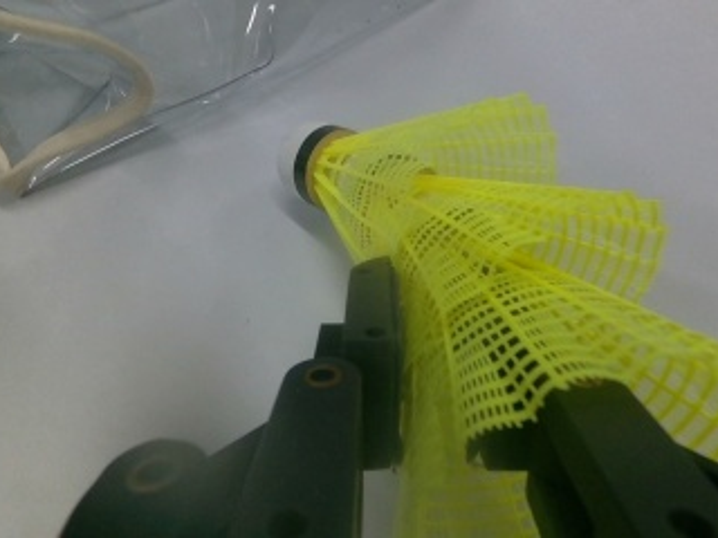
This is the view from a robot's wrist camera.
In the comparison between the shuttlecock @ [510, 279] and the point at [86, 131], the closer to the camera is the shuttlecock @ [510, 279].
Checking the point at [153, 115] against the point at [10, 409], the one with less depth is the point at [10, 409].
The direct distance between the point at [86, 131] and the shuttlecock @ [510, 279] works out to 0.173 meters.
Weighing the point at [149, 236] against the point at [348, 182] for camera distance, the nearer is the point at [348, 182].
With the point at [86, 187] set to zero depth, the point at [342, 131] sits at -0.041 meters.
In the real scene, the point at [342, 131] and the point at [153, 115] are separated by 0.100 meters, point to point.
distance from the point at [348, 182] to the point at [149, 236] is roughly 0.080 meters
